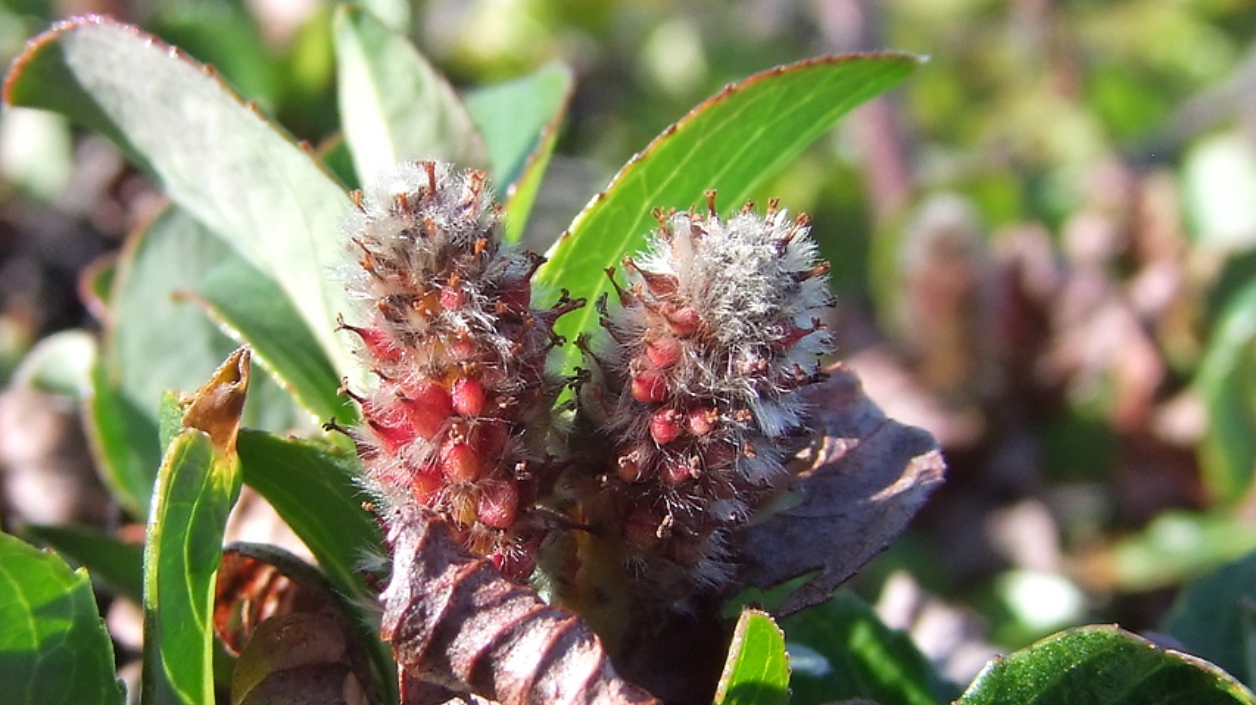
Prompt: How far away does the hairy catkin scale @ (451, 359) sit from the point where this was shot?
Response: 103 mm

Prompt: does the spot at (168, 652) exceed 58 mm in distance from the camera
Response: Yes

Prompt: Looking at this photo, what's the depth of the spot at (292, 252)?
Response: 121 mm

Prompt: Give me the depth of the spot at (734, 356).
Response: 104 mm

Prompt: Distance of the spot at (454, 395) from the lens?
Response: 104 mm

